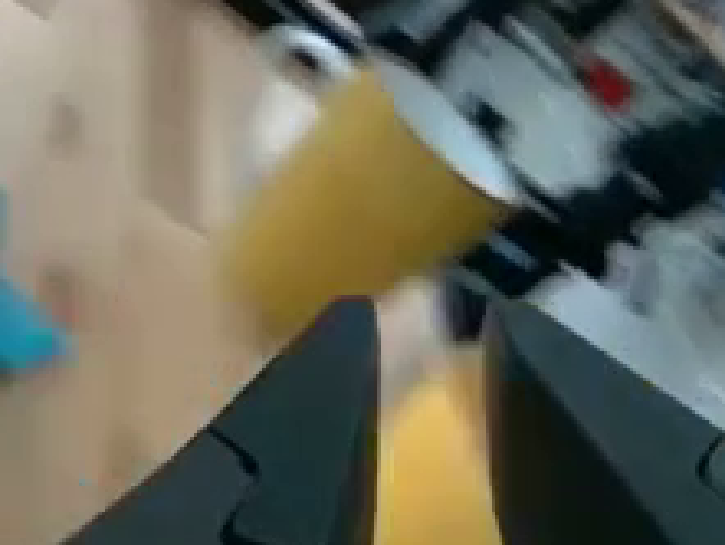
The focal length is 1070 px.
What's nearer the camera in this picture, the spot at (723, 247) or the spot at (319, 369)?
That's the spot at (319, 369).
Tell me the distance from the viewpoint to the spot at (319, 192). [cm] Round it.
Depth: 48 centimetres.
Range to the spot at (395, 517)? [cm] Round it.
35 centimetres or so.
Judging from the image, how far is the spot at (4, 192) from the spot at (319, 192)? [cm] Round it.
~14 centimetres
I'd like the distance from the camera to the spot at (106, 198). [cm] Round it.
Estimated at 47 centimetres.
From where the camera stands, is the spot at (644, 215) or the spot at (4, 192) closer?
The spot at (4, 192) is in front.
